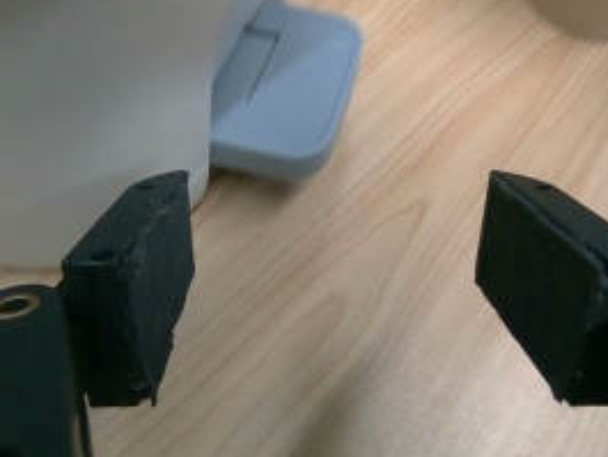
For the spot at column 326, row 191 and the spot at column 212, row 138, how much farther from the camera is the first? No need to be exact. Answer in a sentence.
The additional distance from the camera to the spot at column 326, row 191, beyond the spot at column 212, row 138, is 32 mm.
what's the real distance the spot at column 212, row 138 to the pedal at column 287, row 95
No need to be exact. Answer in a sentence.
The Euclidean distance from the spot at column 212, row 138 to the pedal at column 287, row 95 measures 29 mm.
Tell me how far into the scene the pedal at column 287, row 95 sits, measured from the camera. No need to be exact. Answer in a sentence.
The distance from the camera to the pedal at column 287, row 95 is 154 mm.
